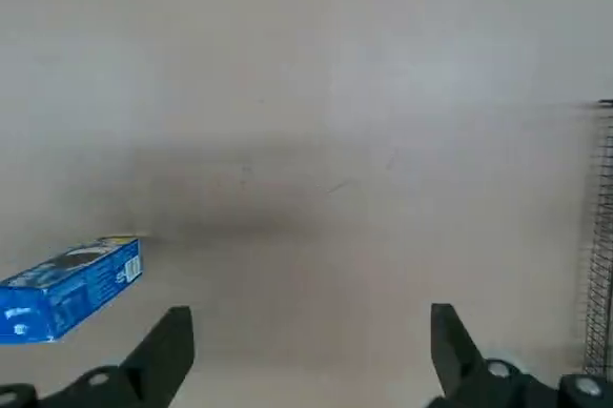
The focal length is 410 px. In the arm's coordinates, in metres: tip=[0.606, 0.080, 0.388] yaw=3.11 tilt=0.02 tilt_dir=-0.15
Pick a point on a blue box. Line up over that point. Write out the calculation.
Blue box: pixel (55, 294)
Spot straight below the gripper: (338, 174)
Offset right in the image ≈ -0.272 m
Offset up in the image ≈ -0.096 m
Image right, in the arm's axes = (cos(yaw), sin(yaw)) = (cos(3.11), sin(3.11)) = (-1.000, 0.032)
Image up, in the arm's axes = (-sin(yaw), cos(yaw)) = (-0.032, -1.000)
Move = offset right × image right + offset up × image up = -0.272 × (-1.000, 0.032) + (-0.096) × (-0.032, -1.000) = (0.275, 0.087) m
Target = tip + move = (0.606, 0.080) + (0.275, 0.087) = (0.881, 0.167) m
Distance to move = √(0.275² + 0.087²) = 0.288 m
Lined up to begin with (within 0.02 m)? 0.288 ≥ 0.02, so no
